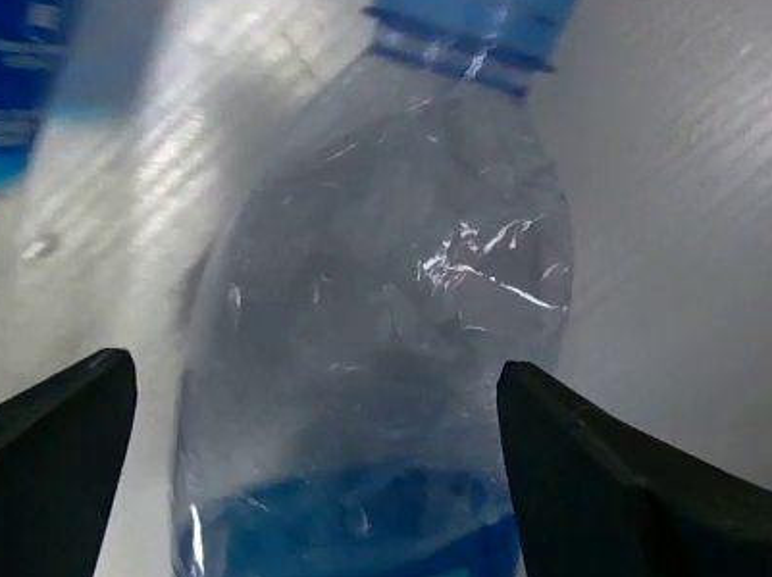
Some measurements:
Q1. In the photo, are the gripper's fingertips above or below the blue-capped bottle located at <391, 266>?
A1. The gripper's fingertips appear below the blue-capped bottle located at <391, 266> in the photo.

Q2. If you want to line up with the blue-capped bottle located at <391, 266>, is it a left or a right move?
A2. That's right.

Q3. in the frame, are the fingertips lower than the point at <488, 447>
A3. No.

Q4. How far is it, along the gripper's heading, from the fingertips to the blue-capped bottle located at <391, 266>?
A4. 1.9 centimeters or so.

